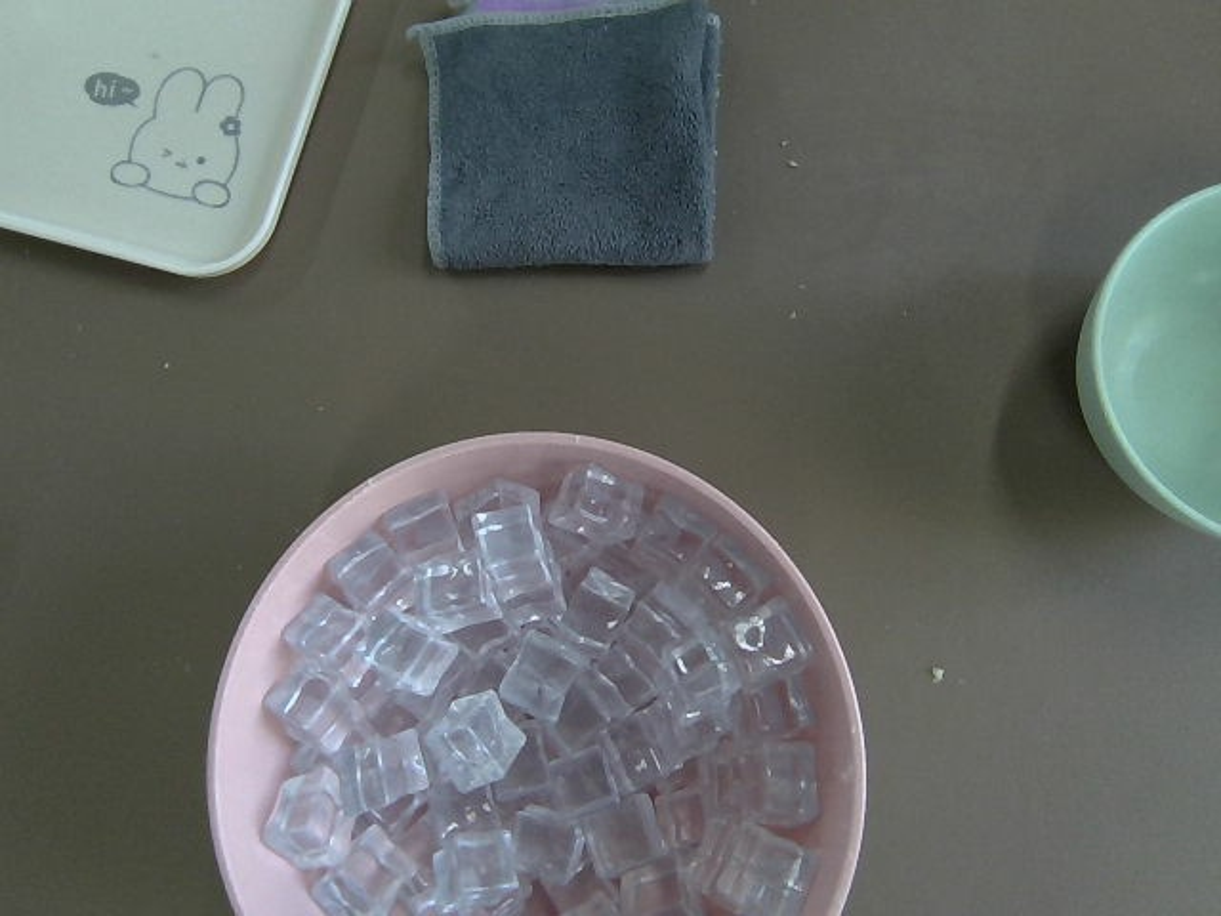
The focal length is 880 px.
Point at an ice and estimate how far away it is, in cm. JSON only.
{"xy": [308, 829], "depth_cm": 29.5}
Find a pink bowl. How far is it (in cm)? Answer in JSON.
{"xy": [248, 749], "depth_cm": 28.7}
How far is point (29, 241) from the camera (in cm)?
40.8
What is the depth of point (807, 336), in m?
0.373
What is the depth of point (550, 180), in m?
0.381
